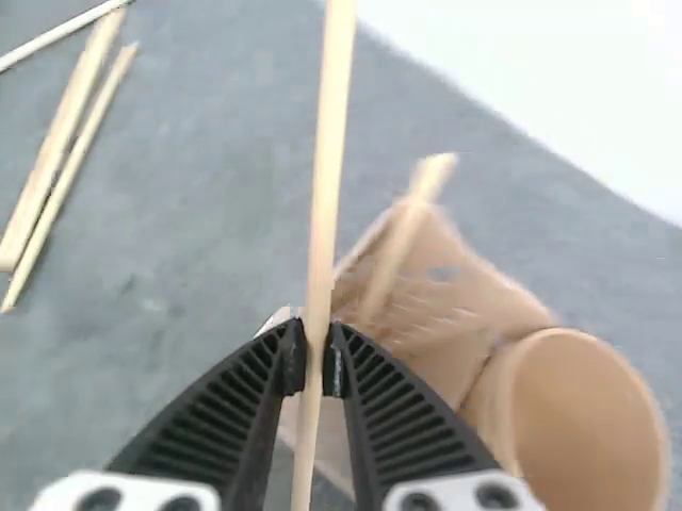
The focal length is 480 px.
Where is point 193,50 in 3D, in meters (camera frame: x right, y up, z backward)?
(-0.117, 0.153, -0.358)

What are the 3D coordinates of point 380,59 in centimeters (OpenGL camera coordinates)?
(2.7, 18.0, -44.0)

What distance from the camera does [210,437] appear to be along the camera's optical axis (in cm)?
9.0

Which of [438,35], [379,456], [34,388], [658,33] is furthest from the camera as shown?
[438,35]

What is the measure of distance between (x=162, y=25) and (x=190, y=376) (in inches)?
10.03

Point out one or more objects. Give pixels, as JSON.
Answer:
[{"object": "tan basket", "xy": [426, 309]}, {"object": "cup", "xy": [574, 426]}]

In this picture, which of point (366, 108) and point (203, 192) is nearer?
point (203, 192)

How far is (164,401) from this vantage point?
0.894 ft

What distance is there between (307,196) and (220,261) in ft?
0.275

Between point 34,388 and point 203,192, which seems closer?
point 34,388

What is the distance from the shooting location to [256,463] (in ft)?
0.300

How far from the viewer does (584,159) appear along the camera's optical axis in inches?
19.65

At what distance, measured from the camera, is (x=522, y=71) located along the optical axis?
439 millimetres

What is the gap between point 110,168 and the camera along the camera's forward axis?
0.997 feet

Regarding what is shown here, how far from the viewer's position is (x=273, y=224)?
1.108ft

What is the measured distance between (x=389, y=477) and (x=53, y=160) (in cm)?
29.6

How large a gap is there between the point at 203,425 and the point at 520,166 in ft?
1.463

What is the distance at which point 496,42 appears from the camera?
424 mm
